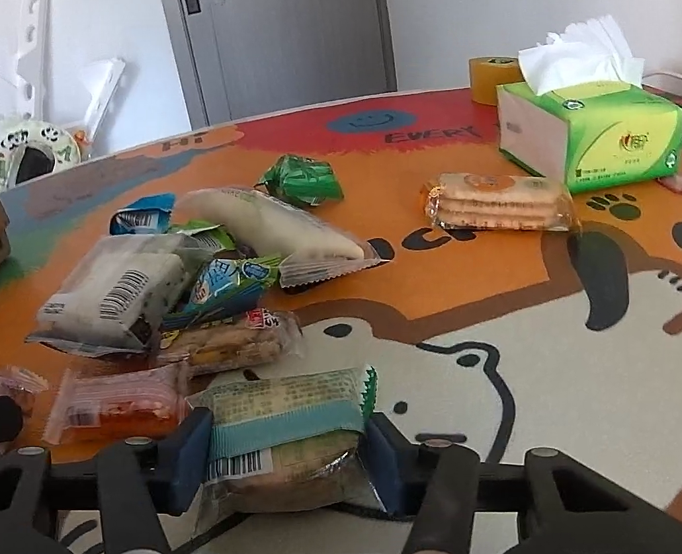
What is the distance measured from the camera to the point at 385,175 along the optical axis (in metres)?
0.378

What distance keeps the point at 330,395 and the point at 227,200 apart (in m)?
0.180

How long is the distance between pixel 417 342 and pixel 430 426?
0.047 meters

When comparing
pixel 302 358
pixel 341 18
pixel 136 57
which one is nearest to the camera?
pixel 302 358

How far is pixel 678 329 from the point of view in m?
0.197

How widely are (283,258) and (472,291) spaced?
0.312 ft

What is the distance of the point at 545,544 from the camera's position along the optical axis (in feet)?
0.188

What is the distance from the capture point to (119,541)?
56 mm

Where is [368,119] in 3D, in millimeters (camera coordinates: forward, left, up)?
(526, -32, 173)

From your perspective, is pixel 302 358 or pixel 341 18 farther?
pixel 341 18

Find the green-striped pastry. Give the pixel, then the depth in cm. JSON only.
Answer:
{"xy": [286, 429], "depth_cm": 12.6}

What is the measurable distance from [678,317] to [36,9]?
209.5 centimetres

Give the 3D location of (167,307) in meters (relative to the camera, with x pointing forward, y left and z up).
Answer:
(0.210, 0.076, -0.013)

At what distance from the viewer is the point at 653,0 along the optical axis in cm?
62.3

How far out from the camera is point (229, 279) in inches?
8.49

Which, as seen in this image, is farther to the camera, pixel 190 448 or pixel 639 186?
pixel 639 186

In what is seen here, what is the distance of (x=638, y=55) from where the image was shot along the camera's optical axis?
71.3 cm
